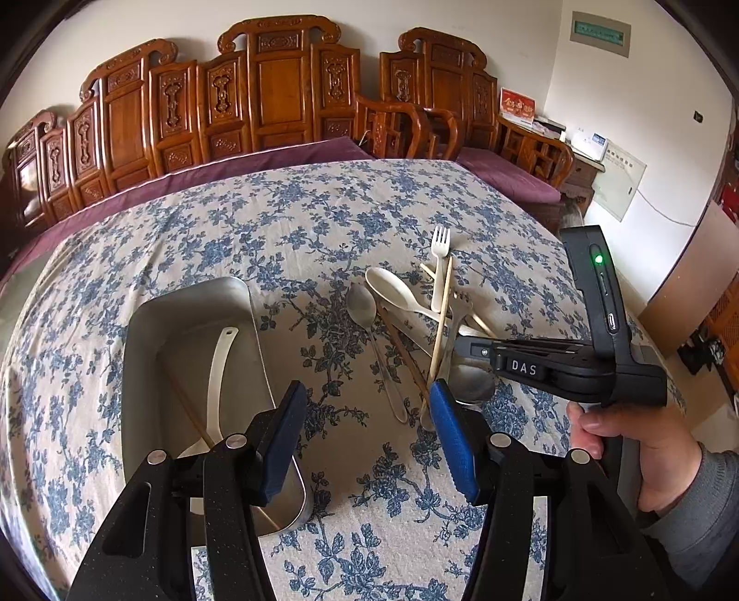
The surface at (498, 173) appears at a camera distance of 37in.
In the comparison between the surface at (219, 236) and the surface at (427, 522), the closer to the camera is the surface at (427, 522).
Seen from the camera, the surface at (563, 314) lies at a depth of 13in.
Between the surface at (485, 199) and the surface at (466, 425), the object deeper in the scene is the surface at (485, 199).
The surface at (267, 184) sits 19in from the camera.
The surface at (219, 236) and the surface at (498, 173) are 40in apart.
